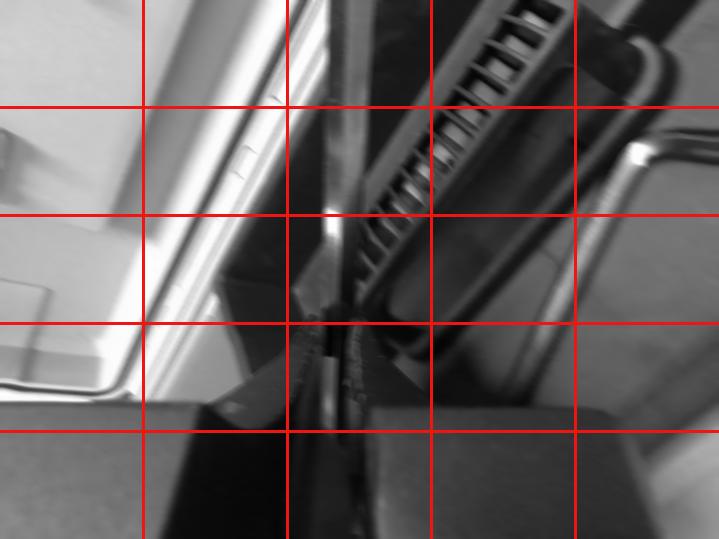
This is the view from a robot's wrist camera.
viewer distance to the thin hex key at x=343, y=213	4.5 inches
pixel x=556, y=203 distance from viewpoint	6.0 inches
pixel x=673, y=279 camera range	5.1 inches
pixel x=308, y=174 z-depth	9.3 inches
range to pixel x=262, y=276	10.6 inches
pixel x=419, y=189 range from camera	5.7 inches
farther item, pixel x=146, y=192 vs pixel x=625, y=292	pixel x=146, y=192
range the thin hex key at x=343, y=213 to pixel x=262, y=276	6.5 inches
